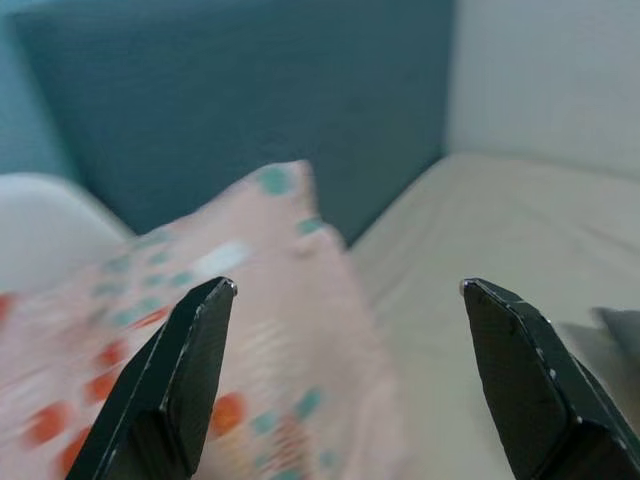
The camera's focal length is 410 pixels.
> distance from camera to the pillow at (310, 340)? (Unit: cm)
40.5 cm
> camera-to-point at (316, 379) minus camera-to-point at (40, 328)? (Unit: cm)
10.0 cm
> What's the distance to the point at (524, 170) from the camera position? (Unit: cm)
92.8 cm
